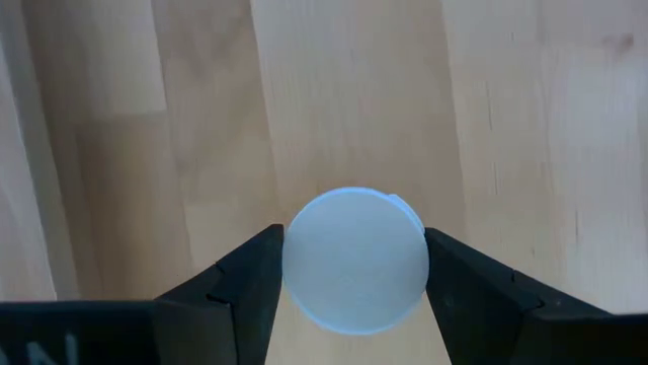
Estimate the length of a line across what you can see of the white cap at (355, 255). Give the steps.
True size ≈ 4.4 cm
Edge pixels: (355, 187), (355, 334)
Apparent size = 334 - 187 = 147 px
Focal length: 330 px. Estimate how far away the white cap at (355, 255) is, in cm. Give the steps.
Depth = focal length * true size / apparent size = 330 * 4.4 / 147 = 9.9 cm
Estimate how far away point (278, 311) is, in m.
0.168
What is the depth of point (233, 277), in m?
0.069
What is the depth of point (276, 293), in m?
0.093
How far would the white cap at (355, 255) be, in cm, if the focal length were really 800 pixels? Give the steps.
Depth = focal length * true size / apparent size = 800 * 4.4 / 147 = 23.9 cm
